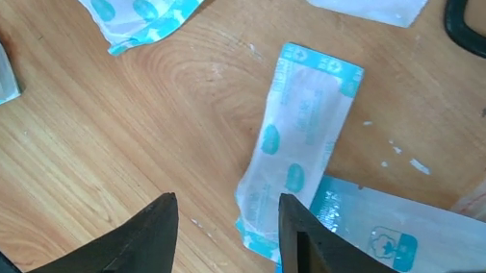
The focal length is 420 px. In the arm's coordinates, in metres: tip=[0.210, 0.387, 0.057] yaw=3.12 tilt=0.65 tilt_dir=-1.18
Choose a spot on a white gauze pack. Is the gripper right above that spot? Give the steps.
White gauze pack: at (317, 80)
Going straight down, the gripper lands at: (248, 178)
Offset right in the image ≈ 0.026 m
Offset up in the image ≈ 0.042 m
Image right, in the arm's axes = (cos(yaw), sin(yaw)) = (cos(3.12), sin(3.12)) = (-1.000, 0.022)
Image up, in the arm's axes = (-sin(yaw), cos(yaw)) = (-0.022, -1.000)
Move = offset right * image right + offset up * image up = 0.026 * (-1.000, 0.022) + 0.042 * (-0.022, -1.000) = (-0.027, -0.041) m
Target = tip + move = (0.210, 0.387) + (-0.027, -0.041) = (0.183, 0.346) m
Length of the move = sqrt((-0.027)^2 + (-0.041)^2) = 0.049 m
Lined up (within 0.02 m)? 0.049 >= 0.02, so no
